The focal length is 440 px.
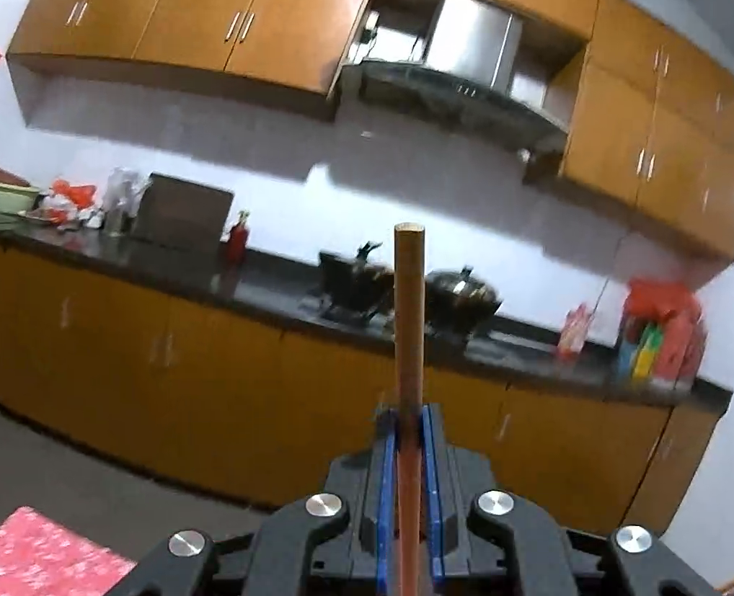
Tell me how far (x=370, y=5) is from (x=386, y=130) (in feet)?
1.954

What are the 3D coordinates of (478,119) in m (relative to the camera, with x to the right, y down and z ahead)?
(0.421, -0.699, 1.595)

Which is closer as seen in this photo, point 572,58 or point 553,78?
point 572,58

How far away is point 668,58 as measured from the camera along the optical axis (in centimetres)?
148.4

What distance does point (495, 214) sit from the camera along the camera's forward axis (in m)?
1.920

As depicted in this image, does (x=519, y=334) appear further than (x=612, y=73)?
Yes

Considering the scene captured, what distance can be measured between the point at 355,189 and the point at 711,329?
188.4 cm

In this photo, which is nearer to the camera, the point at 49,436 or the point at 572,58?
the point at 49,436

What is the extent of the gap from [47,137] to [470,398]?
231.7 centimetres

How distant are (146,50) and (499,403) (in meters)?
1.861

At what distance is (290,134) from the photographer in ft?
5.987

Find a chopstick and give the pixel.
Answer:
(409,385)

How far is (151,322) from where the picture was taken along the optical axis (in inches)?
51.65

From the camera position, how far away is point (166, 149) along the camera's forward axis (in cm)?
179.2

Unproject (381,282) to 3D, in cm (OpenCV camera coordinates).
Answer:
(5.1, -5.3, 155.0)

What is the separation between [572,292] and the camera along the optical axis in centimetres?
199.1

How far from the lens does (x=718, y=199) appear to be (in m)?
1.595

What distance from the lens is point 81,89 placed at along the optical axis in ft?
5.626
